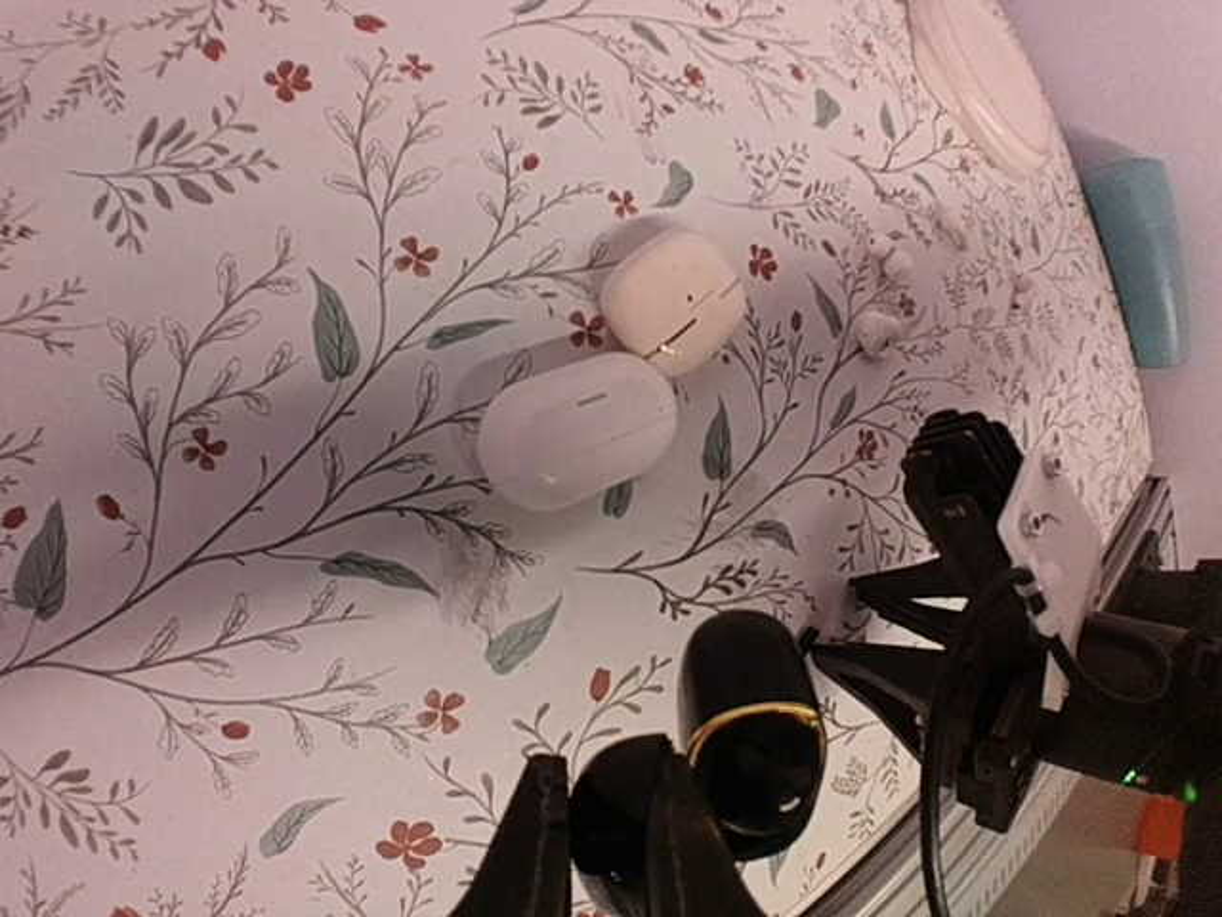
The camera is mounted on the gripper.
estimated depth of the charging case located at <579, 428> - 0.187 m
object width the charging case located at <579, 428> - 0.039 m
